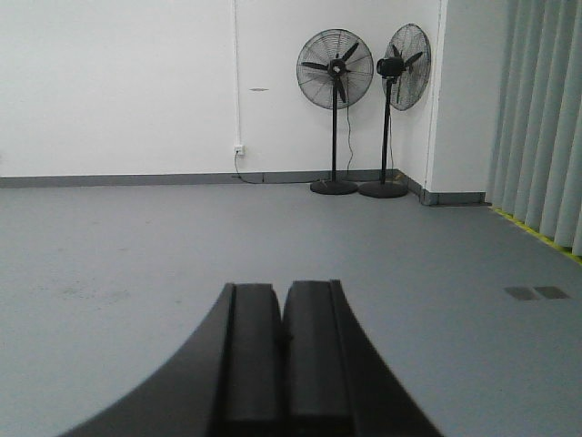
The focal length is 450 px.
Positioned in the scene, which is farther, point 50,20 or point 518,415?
point 50,20

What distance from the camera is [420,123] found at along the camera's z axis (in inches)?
130.69

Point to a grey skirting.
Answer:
(136, 180)

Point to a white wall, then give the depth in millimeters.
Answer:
[118, 82], 3666 millimeters

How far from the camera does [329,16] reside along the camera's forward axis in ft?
11.596

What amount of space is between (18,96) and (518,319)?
12.651ft

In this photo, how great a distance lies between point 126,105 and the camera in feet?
12.192

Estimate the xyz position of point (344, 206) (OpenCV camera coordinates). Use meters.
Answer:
(0.459, 0.056, 3.241)

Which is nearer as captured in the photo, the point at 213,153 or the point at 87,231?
the point at 87,231

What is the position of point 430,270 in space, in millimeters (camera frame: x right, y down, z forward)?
(742, 358, 2231)

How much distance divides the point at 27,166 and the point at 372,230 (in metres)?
2.974

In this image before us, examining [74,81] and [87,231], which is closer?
[87,231]

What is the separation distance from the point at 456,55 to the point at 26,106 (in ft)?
10.897

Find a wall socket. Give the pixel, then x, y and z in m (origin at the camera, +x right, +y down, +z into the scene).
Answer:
[238,147], at (-0.353, -0.427, 3.783)

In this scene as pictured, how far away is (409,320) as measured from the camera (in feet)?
5.940

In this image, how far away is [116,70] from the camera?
3.640m

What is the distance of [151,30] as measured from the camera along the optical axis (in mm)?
3556

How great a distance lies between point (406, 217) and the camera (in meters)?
2.992

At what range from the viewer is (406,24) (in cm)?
353.9

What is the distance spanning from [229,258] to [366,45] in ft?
7.072
